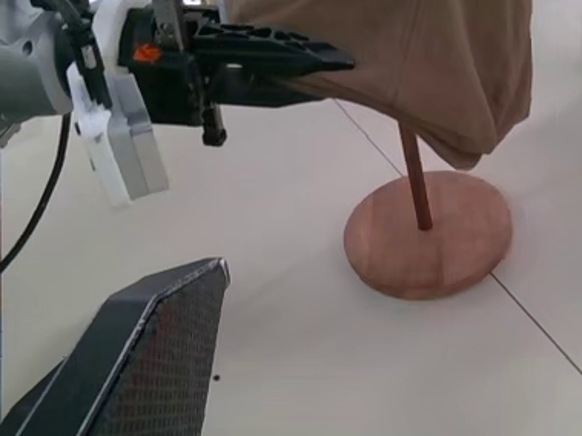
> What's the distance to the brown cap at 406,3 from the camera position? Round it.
~32 centimetres
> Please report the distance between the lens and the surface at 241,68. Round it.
~31 centimetres
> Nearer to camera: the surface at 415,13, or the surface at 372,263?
the surface at 415,13
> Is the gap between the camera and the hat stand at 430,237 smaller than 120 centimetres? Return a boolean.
true
